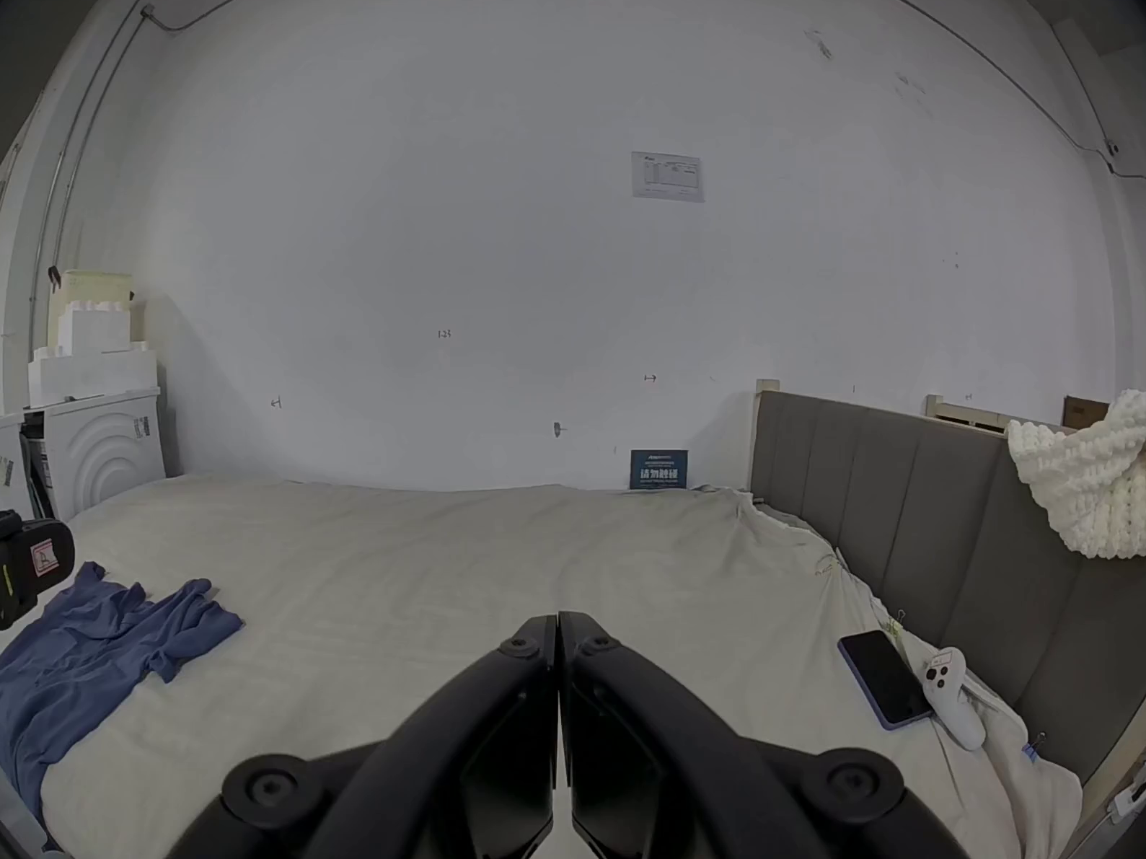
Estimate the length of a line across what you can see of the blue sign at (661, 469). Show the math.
Real span ~ 17.1 cm
Endpoints: (631, 469), (686, 469)
Span in pixels = 686 - 631 = 55 px
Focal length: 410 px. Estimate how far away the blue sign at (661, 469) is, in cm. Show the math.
Distance from the camera = focal length * real span / span in pixels = 410 * 17.1 / 55 = 127.5 cm
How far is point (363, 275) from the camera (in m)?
1.117
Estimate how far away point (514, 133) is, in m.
1.033
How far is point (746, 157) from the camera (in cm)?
103.6
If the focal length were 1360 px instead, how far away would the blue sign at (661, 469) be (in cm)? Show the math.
Distance from the camera = focal length * real span / span in pixels = 1360 * 17.1 / 55 = 422.8 cm
